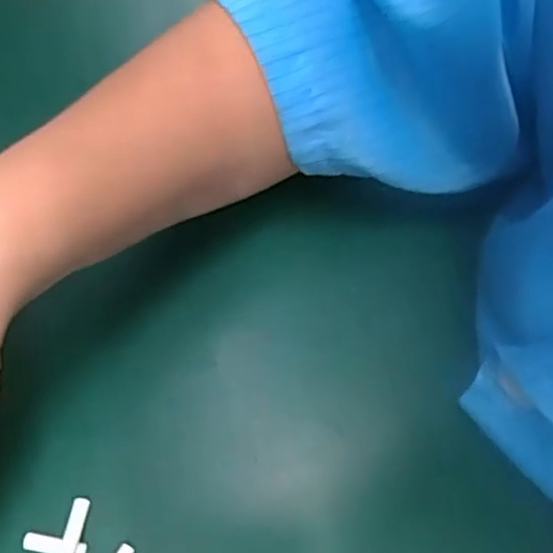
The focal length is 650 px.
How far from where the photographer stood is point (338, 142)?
0.844ft

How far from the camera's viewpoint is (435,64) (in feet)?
0.78

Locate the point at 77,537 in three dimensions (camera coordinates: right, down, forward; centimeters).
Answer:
(-7.3, 9.5, 22.6)

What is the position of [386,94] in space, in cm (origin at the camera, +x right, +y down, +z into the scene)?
(3.9, -6.5, 24.7)

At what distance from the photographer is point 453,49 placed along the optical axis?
0.770 feet

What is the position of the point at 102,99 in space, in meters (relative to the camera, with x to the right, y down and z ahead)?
(-0.060, -0.060, 0.226)

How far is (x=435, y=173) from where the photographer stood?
0.884 ft

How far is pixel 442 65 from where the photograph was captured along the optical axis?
0.24 meters

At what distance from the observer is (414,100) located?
24.8 cm

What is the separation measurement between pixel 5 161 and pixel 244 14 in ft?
0.33

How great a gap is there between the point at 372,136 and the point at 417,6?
4.6 centimetres

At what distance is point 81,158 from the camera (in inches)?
7.97

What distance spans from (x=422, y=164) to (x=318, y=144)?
0.04 metres

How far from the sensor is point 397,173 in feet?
0.88

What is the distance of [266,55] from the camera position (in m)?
0.24

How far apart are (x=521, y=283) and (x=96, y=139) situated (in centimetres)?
14.8
